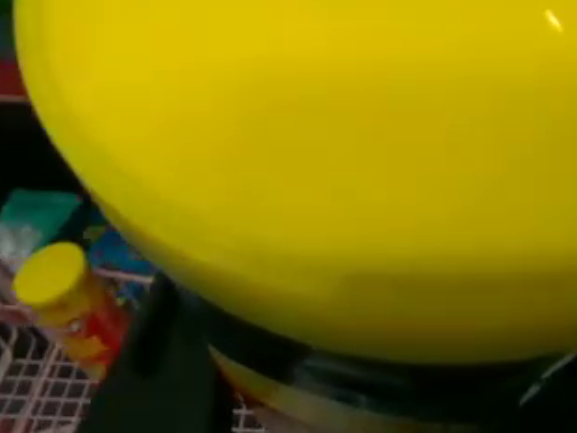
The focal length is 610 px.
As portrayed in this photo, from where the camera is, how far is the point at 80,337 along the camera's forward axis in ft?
1.962

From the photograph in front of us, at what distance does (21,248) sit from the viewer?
3.180 feet

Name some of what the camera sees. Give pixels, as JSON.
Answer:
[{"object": "can", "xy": [426, 80]}]

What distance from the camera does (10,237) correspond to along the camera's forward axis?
0.987 metres

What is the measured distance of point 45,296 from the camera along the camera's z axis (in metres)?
0.557
